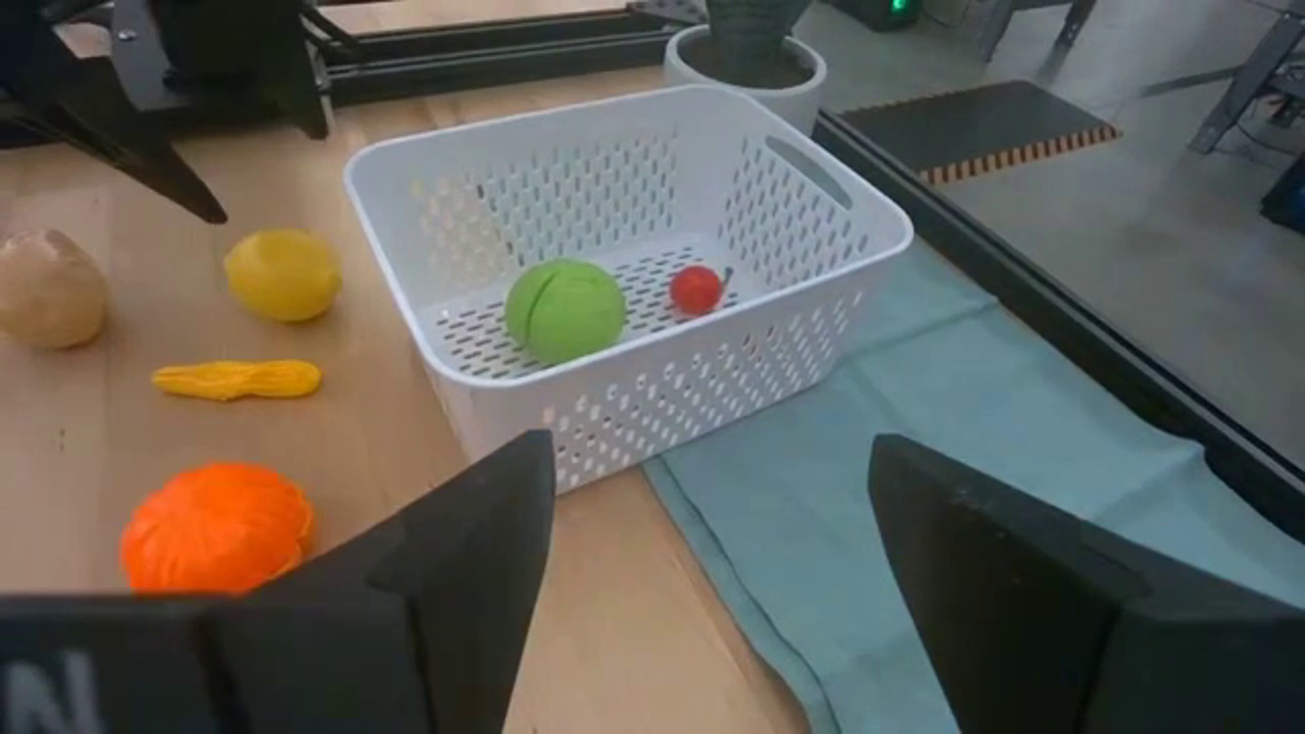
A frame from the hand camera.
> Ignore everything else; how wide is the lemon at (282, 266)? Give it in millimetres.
About 48 mm across.
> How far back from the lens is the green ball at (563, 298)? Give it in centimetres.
Its depth is about 28.4 cm.
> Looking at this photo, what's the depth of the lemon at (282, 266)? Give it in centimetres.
Approximately 29.5 cm.
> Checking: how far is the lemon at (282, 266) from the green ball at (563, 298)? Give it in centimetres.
They're about 12.9 cm apart.
